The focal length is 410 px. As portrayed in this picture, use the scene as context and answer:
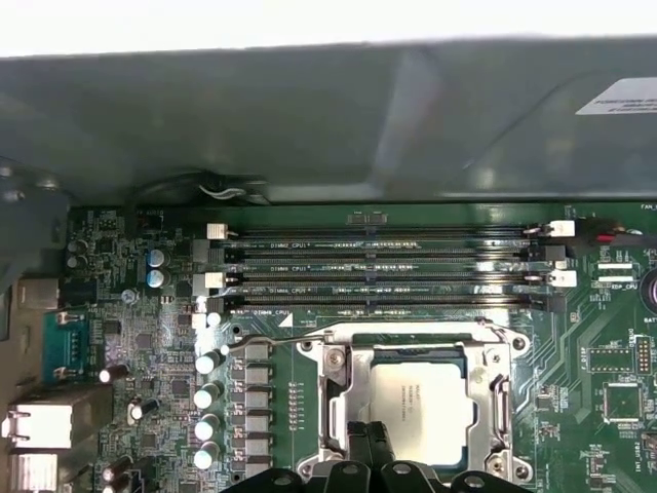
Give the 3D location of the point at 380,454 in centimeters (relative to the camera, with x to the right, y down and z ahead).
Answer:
(1.5, 6.1, 12.2)

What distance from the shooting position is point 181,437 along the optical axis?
0.183 metres

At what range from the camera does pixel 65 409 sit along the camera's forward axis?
0.514 ft

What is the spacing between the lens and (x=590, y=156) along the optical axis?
0.385 ft

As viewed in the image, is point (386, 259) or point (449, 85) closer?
point (449, 85)

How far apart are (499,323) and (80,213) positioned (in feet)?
0.654

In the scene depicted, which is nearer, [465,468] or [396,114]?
[396,114]

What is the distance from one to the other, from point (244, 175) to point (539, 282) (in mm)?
129

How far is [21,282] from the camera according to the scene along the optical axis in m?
0.161

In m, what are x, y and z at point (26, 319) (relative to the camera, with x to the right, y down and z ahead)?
(-0.125, 0.028, 0.165)

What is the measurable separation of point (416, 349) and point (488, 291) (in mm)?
41

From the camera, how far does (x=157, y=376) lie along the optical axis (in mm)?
185

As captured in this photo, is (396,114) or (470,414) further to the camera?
(470,414)

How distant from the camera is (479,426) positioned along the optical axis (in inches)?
6.78

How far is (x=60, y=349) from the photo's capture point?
0.179 meters

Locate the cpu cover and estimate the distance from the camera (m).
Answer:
(338,402), 0.170 m

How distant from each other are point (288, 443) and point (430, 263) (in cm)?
10.2

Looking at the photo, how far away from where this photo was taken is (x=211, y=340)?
0.184m

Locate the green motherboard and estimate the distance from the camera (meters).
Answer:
[606,309], 0.179 meters
